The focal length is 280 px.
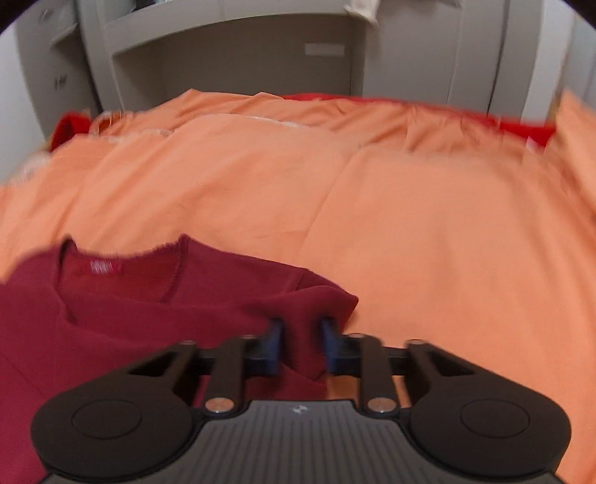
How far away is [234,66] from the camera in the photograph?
1.515 metres

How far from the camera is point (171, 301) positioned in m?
0.205

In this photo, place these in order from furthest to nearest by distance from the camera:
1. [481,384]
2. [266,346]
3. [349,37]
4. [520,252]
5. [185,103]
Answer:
[349,37], [185,103], [520,252], [266,346], [481,384]

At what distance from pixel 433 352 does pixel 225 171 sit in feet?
1.007

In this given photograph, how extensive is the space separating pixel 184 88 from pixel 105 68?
0.746 metres

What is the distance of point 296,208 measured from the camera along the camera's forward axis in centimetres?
28.1

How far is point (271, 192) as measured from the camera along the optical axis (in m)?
0.296

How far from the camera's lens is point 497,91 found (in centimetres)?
103.1

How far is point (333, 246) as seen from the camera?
248mm

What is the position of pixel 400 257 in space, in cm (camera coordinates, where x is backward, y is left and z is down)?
(-22.9, -8.3, -0.4)

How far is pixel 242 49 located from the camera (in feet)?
4.651

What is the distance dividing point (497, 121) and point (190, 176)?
41.74 inches

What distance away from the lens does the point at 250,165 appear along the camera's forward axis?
324 millimetres

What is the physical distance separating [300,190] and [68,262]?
0.958 feet

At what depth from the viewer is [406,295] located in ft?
0.661

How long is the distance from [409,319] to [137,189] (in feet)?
1.181

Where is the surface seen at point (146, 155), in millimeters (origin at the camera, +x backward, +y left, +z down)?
(-367, 255, -171)

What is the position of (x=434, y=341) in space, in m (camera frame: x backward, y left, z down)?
(-0.169, -0.090, 0.055)

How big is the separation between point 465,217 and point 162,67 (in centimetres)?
220.1

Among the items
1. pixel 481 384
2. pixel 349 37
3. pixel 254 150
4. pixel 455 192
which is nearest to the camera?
pixel 481 384

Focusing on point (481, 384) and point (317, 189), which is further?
point (317, 189)

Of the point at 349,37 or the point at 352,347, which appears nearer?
the point at 352,347

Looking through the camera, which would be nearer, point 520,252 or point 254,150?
point 520,252
